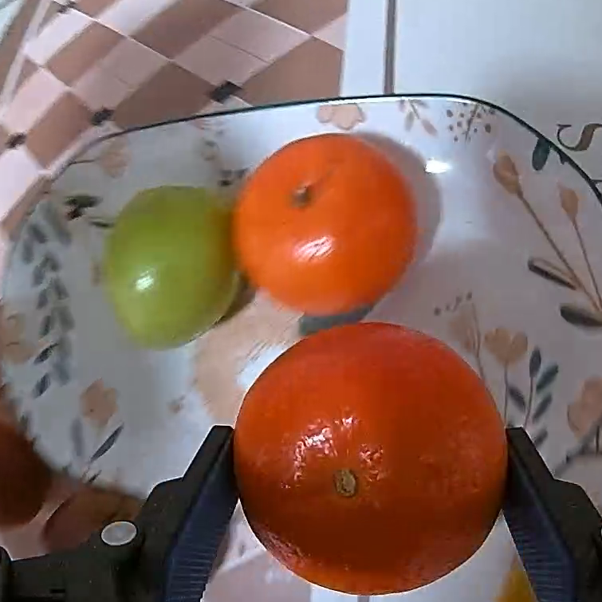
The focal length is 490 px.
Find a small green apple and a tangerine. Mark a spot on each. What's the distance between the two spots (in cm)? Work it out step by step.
Small green apple: at (171, 265), depth ~ 15.5 cm
Tangerine: at (326, 222), depth ~ 14.3 cm
Offset across the image ~ 5.4 cm
Depth offset = 15.5 - 14.3 = 1.2 cm
Total distance = sqrt(offset across the image**2 + depth offset**2) = sqrt(5.4**2 + 1.2**2) = 5.5 cm
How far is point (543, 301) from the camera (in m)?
0.169
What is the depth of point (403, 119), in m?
0.178
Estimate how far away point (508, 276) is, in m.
0.176
